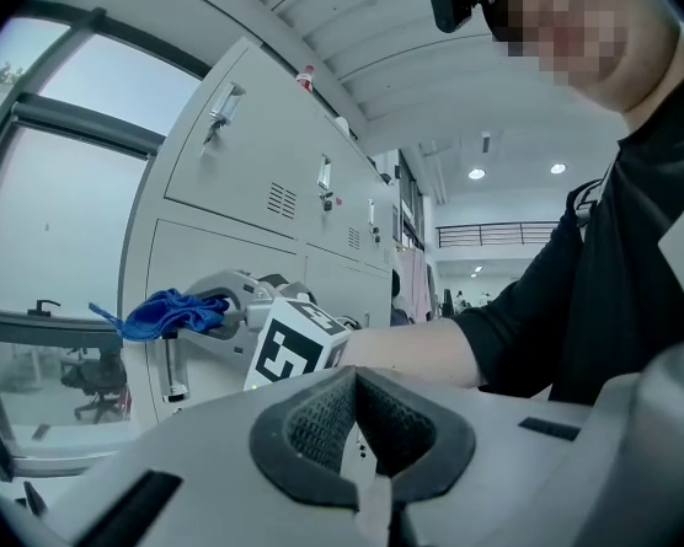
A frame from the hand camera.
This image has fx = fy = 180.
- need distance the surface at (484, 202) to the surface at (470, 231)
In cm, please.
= 96
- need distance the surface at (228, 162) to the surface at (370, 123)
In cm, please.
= 176
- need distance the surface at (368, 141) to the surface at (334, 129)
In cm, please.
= 126
